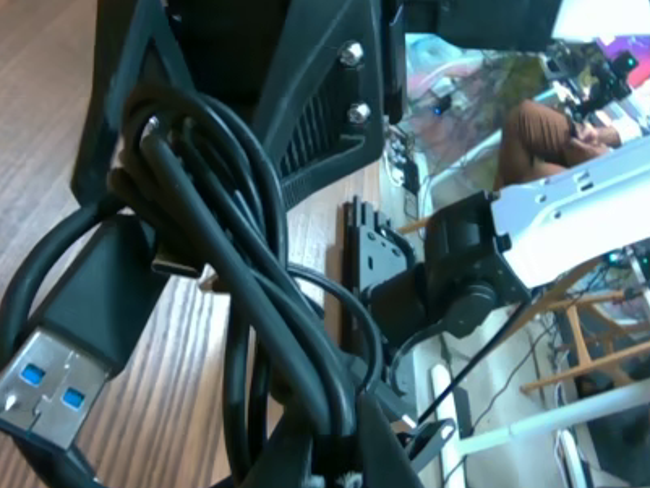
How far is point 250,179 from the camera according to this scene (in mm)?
113

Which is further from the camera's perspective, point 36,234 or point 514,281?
point 514,281

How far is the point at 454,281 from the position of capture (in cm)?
38.2

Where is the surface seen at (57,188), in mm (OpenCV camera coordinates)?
(-174, -36, 345)

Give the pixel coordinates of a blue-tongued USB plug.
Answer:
(44, 372)

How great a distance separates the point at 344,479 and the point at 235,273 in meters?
0.04

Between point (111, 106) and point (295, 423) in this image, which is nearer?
point (295, 423)

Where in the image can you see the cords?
[243,250]

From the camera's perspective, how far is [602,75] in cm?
185.9

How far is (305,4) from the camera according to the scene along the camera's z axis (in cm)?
14.4

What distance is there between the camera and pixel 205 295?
387mm

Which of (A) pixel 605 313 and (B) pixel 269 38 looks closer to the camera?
(B) pixel 269 38

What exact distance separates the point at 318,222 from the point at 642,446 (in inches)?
95.62

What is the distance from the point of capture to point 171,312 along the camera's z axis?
0.36 m

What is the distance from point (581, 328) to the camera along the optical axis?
2559 millimetres

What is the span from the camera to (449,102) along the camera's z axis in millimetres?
2526

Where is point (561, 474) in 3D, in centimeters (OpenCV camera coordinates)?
(97.2, 94.5, 213.6)

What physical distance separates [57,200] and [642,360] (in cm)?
246.5

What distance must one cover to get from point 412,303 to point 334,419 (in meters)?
0.35
